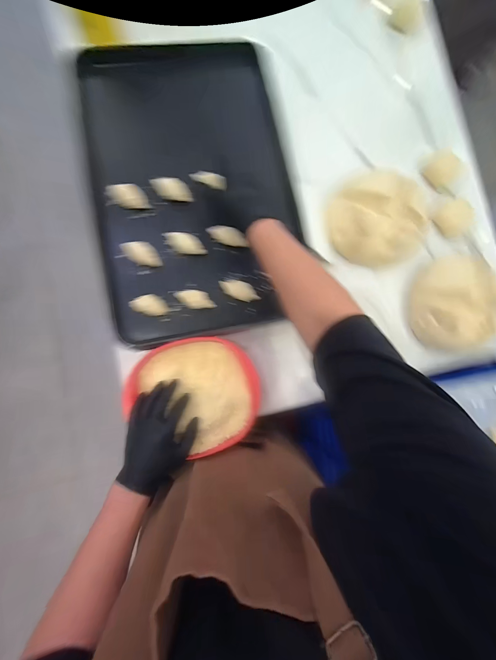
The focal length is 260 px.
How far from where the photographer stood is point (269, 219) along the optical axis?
422 millimetres

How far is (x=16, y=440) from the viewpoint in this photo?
4.602ft

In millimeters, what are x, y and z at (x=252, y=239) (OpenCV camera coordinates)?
(7, -150, 436)

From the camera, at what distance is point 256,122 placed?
577 millimetres

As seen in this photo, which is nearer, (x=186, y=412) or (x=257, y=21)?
(x=186, y=412)

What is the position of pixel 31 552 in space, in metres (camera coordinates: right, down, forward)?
(-1.165, 1.200, 1.410)

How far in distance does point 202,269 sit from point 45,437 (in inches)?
63.04

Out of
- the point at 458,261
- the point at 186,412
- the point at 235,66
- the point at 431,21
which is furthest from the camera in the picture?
the point at 431,21

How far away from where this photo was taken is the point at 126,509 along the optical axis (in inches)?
15.66

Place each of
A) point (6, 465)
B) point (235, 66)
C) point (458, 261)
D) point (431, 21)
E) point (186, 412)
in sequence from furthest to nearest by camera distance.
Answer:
1. point (6, 465)
2. point (431, 21)
3. point (458, 261)
4. point (235, 66)
5. point (186, 412)

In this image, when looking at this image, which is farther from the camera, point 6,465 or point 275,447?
point 6,465

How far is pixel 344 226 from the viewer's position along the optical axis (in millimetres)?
582

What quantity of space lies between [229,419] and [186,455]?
98mm

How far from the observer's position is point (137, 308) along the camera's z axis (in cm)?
49.1

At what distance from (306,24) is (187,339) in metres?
0.932

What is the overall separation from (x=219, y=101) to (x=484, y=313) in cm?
72.7

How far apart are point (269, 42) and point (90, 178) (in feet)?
2.247

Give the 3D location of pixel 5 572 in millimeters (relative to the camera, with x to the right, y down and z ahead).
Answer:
(-1253, 1258, 1357)

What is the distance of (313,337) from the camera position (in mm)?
377

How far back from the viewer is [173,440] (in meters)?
0.441

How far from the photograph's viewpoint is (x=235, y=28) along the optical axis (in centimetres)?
71.9

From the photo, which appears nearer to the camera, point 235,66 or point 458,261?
point 235,66

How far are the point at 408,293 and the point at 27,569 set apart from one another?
220.1 centimetres
